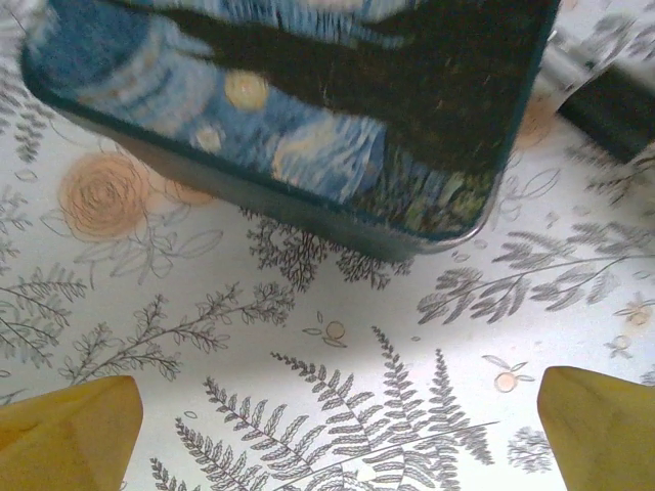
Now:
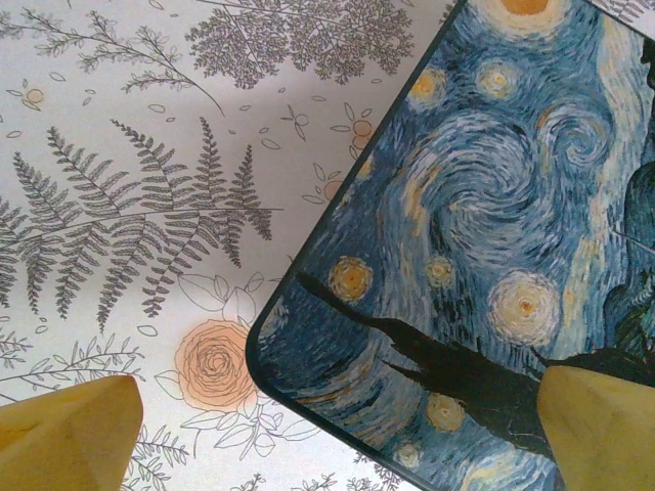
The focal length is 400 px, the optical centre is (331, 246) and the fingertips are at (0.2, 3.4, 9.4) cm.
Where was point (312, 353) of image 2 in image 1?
[88, 51]
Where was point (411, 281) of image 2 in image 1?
out of view
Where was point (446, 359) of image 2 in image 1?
[242, 38]
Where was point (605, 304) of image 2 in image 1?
out of view
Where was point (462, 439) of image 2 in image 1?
[269, 114]
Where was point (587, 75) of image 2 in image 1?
out of view
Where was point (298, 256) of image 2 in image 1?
out of view
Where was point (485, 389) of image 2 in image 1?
[291, 60]
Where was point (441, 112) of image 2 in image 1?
out of view
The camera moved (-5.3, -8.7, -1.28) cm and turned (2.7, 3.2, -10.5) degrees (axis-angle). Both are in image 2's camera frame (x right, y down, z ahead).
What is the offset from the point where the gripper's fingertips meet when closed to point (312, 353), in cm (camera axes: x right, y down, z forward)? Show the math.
Same point in image 1: (88, 51)
Lens distortion: small
Without the rotation = (88, 51) rotated by (-2.7, -3.2, 10.5) degrees = (102, 25)
Disparity in y = 25 − 353 = -328 px
Pixels from centre = 25 − 246 = -221 px
Depth = (focal length × move down − pixels from centre × move ahead) / disparity = (400 × (-8.7) − (-221) × (-1.28)) / (-328) = (-3480 − 282.88) / (-328) = -3762.88 / (-328) = 11.5 cm
Right of the camera = (x − centre x) × depth / focal length = (312 − 331) × 11.5 / 400 = -0.5 cm
Down from the camera = (y − centre y) × depth / focal length = (353 − 246) × 11.5 / 400 = 3.1 cm
From the fingertips = (right, down, depth) − fingertips = (-0.5, 3.1, 11.5) − (0.2, 3.4, 9.4) = (-0.7, -0.3, 2.1) cm
Between the fingers? no
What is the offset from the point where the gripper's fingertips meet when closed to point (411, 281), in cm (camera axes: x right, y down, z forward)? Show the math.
Same point in image 1: out of view, so can't triangulate
Depth ≈ 12.0 cm
Right of the camera = (x − centre x) × depth / focal length = (411 − 331) × 12.0 / 400 = 2.4 cm
Down from the camera = (y − centre y) × depth / focal length = (281 − 246) × 12.0 / 400 = 1.1 cm
From the fingertips = (right, down, depth) − fingertips = (2.4, 1.1, 12.0) − (0.2, 3.4, 9.4) = (2.2, -2.3, 2.6) cm
Between the fingers? no
